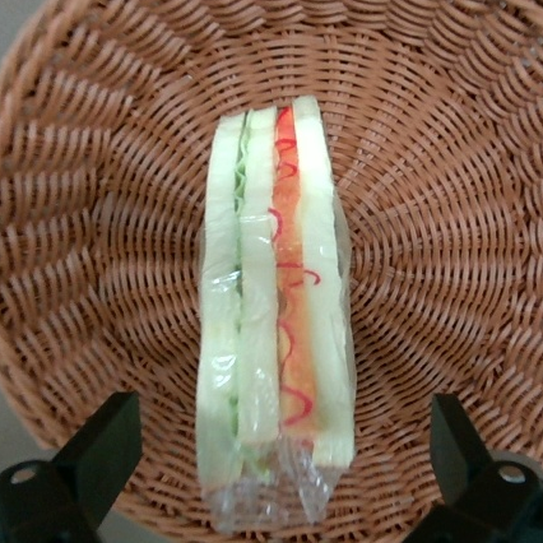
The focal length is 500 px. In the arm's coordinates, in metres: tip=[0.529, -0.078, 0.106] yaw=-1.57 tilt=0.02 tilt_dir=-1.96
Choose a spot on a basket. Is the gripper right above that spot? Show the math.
Basket: pixel (491, 157)
Where the gripper would land: (289, 402)
Offset right in the image: about 0.096 m
Offset up in the image: about 0.078 m
Image right, in the arm's axes = (cos(yaw), sin(yaw)) = (cos(-1.57), sin(-1.57)) = (0.001, -1.000)
Image up, in the arm's axes = (-sin(yaw), cos(yaw)) = (1.000, 0.001)
Move = offset right * image right + offset up * image up = 0.096 * (0.001, -1.000) + 0.078 * (1.000, 0.001) = (0.078, -0.096) m
New position = tip + move = (0.529, -0.078) + (0.078, -0.096) = (0.607, -0.174) m
Distance to move = sqrt(0.078^2 + (-0.096)^2) = 0.124 m
Lined up (within 0.02 m)? 0.124 >= 0.02, so no
